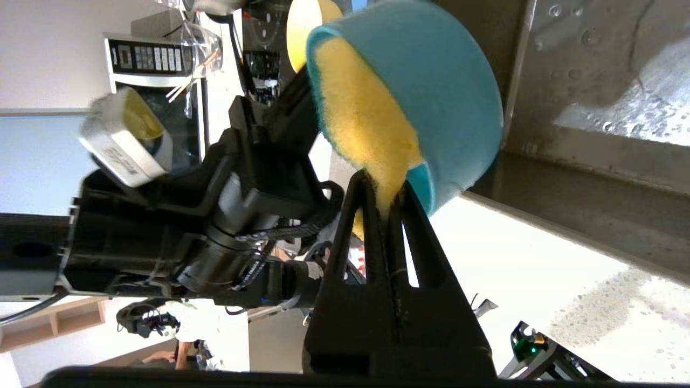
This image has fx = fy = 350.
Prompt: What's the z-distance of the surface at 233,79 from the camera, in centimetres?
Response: approximately 97.6 cm

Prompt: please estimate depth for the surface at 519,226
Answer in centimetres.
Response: approximately 32.1 cm

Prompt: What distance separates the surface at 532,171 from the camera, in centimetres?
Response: approximately 46.1 cm

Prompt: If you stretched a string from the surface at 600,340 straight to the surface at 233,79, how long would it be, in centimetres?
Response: approximately 98.2 cm

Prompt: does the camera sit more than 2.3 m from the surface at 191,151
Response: nope

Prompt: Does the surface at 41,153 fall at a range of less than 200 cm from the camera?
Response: yep

